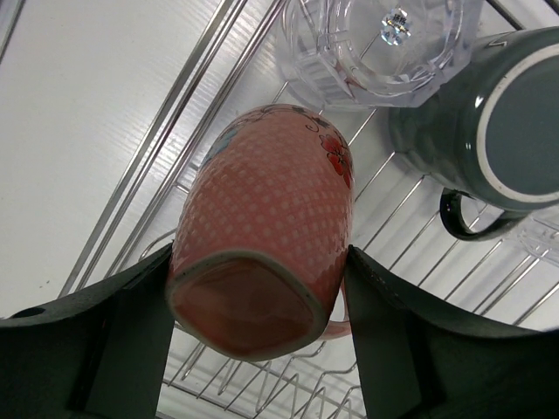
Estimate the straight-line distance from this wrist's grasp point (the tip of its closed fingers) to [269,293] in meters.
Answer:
0.039

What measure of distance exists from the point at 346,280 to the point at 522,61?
0.385ft

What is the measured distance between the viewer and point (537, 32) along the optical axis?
0.464 feet

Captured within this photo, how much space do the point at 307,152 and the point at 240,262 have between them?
5.8 centimetres

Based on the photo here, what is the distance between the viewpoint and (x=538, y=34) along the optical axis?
0.141m

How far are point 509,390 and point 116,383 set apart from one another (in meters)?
0.085

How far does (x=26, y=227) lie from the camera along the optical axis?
10.74 inches

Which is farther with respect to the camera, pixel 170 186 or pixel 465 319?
pixel 170 186

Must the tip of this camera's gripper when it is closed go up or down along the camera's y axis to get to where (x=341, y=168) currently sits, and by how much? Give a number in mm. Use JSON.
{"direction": "up", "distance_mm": 36}

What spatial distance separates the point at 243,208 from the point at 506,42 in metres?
0.138

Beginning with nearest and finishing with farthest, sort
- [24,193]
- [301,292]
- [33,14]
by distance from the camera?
[301,292] < [33,14] < [24,193]

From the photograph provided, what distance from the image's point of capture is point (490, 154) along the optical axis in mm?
153

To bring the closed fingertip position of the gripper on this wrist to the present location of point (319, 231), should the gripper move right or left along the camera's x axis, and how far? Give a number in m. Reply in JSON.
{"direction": "right", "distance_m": 0.020}

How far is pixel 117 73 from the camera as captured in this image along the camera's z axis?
237mm

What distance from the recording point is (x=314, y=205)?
0.121m

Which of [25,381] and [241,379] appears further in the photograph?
[241,379]

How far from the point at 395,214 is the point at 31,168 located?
288 millimetres

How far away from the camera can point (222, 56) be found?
0.236 m

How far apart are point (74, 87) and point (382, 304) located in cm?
25.1

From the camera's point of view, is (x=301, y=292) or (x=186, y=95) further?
(x=186, y=95)

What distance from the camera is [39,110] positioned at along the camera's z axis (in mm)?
242

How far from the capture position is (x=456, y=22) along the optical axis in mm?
134

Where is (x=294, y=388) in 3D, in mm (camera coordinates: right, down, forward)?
(17, 180, 346)

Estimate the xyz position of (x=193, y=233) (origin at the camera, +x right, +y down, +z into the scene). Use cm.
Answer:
(-2.8, 0.7, 11.3)

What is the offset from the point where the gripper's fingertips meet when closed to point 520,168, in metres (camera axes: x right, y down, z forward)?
(0.118, -0.038, 0.007)

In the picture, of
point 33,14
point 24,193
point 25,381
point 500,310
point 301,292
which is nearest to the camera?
point 25,381

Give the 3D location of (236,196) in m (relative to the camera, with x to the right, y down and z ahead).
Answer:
(-0.014, -0.005, 0.115)
